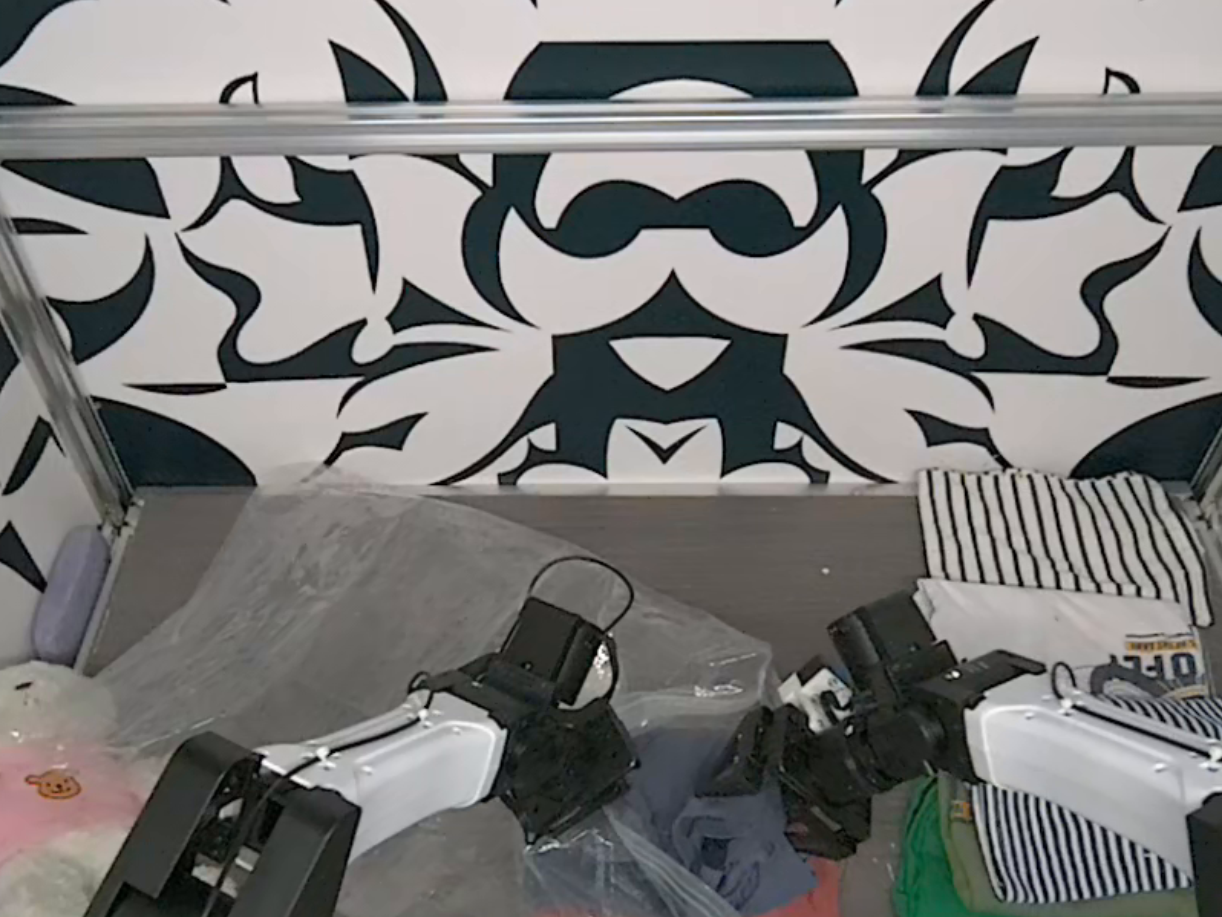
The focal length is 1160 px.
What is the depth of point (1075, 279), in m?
1.085
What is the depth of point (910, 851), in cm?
95.1
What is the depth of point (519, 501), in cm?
125.1
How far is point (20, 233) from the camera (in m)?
1.031
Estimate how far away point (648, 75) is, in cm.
93.3
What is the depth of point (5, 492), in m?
1.068
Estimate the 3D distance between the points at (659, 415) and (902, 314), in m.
0.258
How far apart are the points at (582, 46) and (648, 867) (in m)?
0.647
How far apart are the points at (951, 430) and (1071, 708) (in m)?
0.625
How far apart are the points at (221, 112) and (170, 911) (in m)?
0.701
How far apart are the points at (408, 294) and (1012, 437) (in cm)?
63.7
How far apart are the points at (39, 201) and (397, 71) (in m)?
0.342
